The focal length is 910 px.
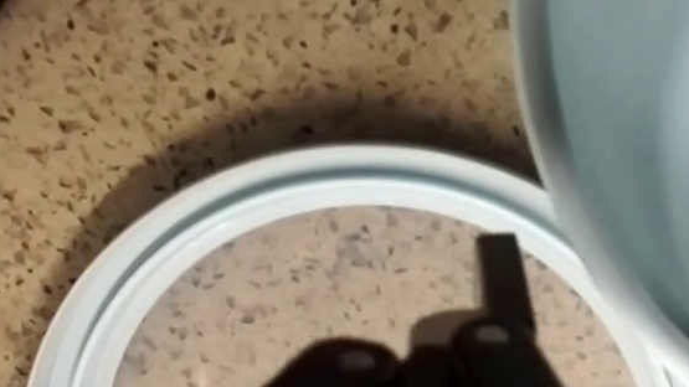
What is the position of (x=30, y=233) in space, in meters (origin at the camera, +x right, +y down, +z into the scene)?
(-0.084, 0.011, 0.260)

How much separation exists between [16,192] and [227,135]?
0.197ft

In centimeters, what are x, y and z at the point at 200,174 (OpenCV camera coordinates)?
(-3.8, -0.5, 24.9)

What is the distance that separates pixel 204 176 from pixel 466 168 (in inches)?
2.61

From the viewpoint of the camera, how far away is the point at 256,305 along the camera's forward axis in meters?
0.25

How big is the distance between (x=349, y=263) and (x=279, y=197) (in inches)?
1.04

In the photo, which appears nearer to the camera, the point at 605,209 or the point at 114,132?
the point at 605,209

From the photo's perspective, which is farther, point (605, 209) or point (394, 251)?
point (394, 251)

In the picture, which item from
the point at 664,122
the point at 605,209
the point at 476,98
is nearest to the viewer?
the point at 605,209

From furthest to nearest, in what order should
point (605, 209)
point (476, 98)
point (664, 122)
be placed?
1. point (476, 98)
2. point (664, 122)
3. point (605, 209)

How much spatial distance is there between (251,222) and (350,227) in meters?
0.03

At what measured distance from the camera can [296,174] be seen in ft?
0.77

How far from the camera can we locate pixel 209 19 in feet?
0.79

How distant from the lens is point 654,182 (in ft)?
0.66

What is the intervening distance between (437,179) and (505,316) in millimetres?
99

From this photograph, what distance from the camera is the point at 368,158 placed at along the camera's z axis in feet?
0.76

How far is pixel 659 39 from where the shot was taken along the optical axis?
20.5 cm

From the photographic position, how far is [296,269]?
0.25 meters

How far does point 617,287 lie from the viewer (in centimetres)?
17.1

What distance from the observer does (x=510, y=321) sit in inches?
5.16

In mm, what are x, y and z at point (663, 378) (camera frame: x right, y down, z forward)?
(84, 49, 232)
